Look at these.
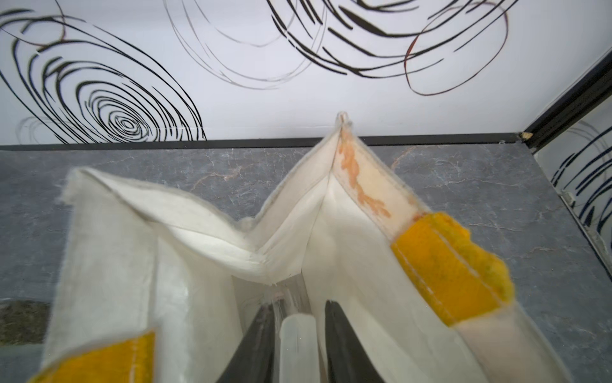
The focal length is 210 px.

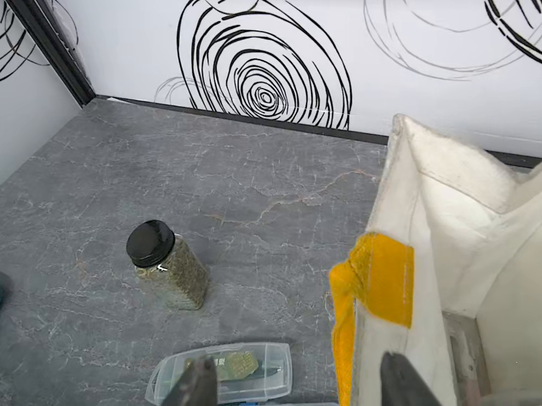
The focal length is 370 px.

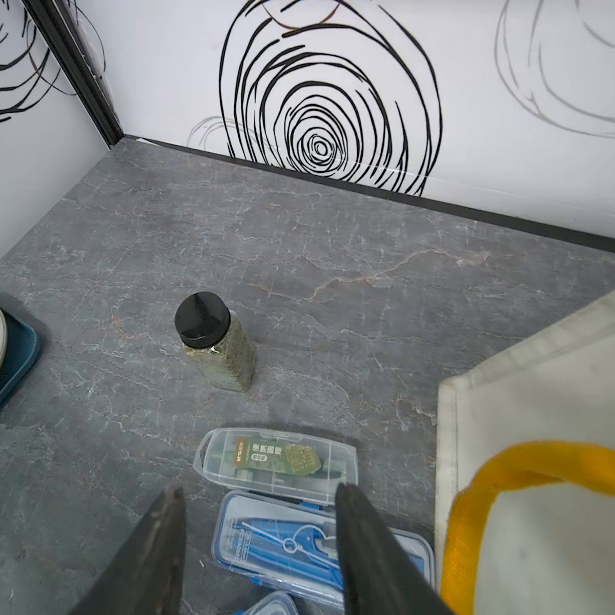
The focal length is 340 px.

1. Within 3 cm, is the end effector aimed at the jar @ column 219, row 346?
no
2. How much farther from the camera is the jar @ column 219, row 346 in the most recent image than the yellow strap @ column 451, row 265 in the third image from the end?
18.5 cm
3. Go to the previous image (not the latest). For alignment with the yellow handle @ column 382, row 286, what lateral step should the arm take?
3.9 cm right
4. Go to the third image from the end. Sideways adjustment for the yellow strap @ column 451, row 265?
6.2 cm right
